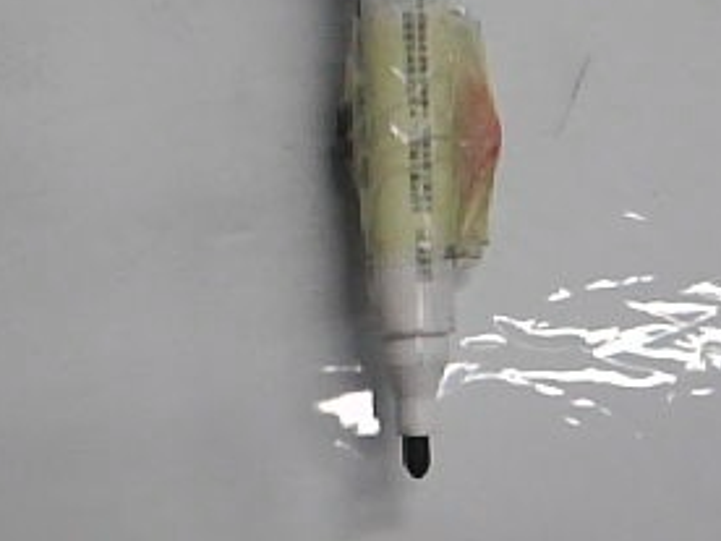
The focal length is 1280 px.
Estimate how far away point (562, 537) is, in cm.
25.1
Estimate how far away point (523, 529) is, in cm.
25.0
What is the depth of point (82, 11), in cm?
24.3
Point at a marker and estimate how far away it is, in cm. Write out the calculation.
Position in the image: (421, 111)
Endpoints: (352, 109), (490, 103)
Span in pixels = √((490 − 352)² + (109 − 103)²) = 138 px
Physical span ≈ 2.5 cm
Distance from the camera = focal length × physical span ÷ span in pixels = 1280 × 2.5 ÷ 138 = 23.2 cm
